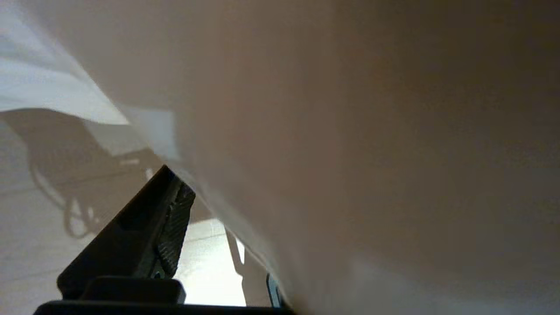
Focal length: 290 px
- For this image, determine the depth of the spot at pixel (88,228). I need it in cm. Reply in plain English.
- Looking through the camera, the spot at pixel (88,228) is about 66.8 centimeters away.
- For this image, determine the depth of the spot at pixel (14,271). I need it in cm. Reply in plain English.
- Looking through the camera, the spot at pixel (14,271) is about 65.2 centimeters away.
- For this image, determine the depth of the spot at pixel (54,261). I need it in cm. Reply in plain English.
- Looking through the camera, the spot at pixel (54,261) is about 66.3 centimeters away.
